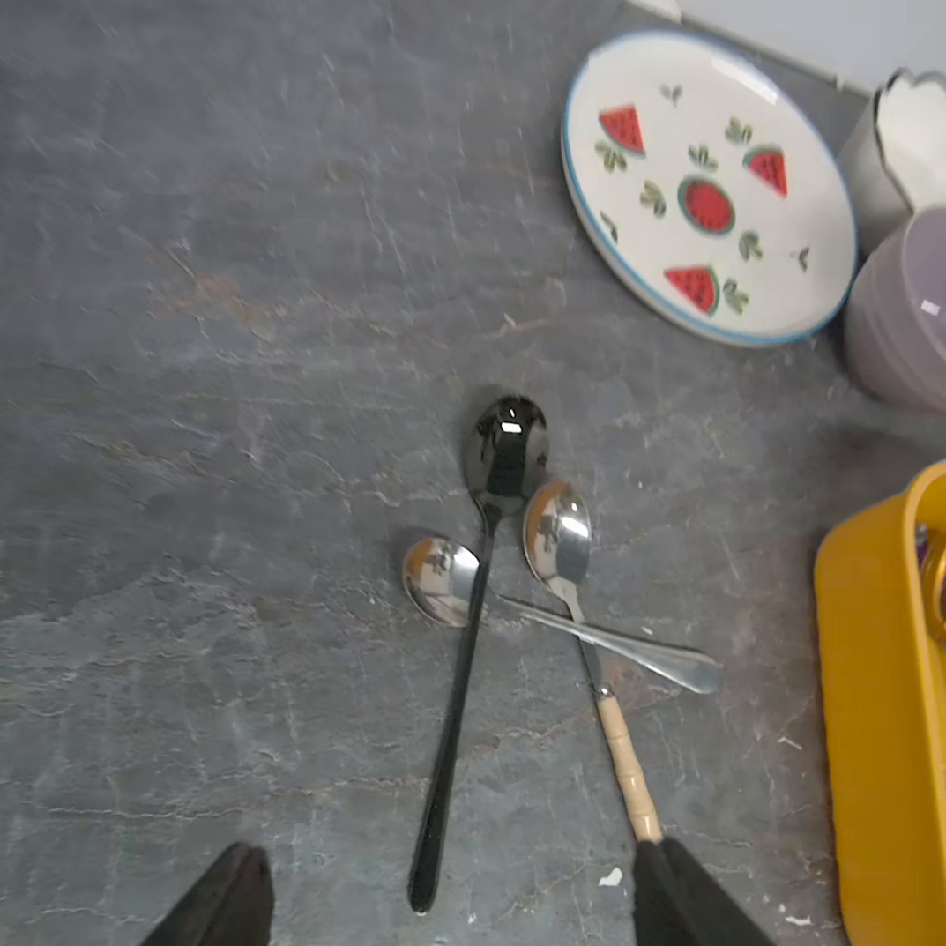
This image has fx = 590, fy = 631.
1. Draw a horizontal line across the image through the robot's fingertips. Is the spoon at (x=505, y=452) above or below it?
Above.
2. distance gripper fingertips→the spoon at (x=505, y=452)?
Approximately 0.20 metres.
